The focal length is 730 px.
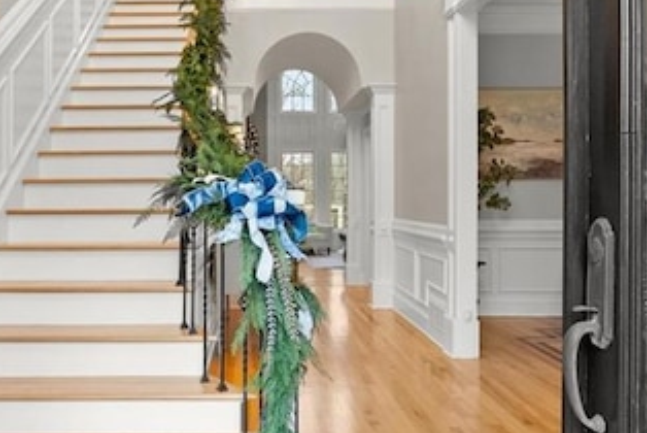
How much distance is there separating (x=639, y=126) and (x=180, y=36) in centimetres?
586

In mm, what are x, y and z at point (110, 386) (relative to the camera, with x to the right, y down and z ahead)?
(-890, 703, 3009)

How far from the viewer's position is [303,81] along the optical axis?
1533cm

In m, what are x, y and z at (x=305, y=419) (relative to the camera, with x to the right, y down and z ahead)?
(-0.10, 1.06, 3.93)

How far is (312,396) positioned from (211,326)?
1.29 metres

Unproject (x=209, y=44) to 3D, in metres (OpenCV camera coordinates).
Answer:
(-0.61, -0.91, 3.74)

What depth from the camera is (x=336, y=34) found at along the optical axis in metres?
7.38

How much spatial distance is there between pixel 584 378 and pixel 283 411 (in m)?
1.47

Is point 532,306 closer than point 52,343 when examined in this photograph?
No

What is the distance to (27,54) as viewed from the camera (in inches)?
178

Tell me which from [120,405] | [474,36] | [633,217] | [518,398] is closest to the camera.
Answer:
[633,217]

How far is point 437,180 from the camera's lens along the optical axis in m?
5.82

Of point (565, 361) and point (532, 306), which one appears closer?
point (565, 361)

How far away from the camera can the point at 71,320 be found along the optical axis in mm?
3456

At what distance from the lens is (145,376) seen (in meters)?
3.17

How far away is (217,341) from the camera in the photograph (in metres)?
3.26

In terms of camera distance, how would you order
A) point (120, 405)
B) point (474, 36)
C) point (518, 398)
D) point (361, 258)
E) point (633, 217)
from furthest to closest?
point (361, 258)
point (474, 36)
point (518, 398)
point (120, 405)
point (633, 217)

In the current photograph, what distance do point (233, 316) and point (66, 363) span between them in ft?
10.6

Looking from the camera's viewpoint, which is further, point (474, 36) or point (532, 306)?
point (532, 306)

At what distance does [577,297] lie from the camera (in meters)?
1.34

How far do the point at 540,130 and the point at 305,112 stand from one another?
27.2ft

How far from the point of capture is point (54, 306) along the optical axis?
3.45 meters

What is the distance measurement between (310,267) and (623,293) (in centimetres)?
1048
